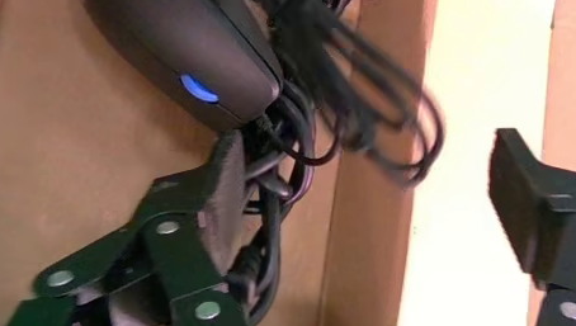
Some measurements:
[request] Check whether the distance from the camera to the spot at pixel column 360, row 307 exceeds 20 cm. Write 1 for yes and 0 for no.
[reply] 1
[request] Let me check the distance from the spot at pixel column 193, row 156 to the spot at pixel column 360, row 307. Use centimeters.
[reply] About 10.9 cm.
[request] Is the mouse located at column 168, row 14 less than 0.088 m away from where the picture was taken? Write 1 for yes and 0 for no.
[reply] 0
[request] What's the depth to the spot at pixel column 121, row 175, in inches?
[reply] Approximately 9.5 in.
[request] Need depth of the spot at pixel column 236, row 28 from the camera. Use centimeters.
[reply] 20.6 cm, roughly.
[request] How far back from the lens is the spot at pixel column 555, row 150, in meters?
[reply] Approximately 0.378 m.
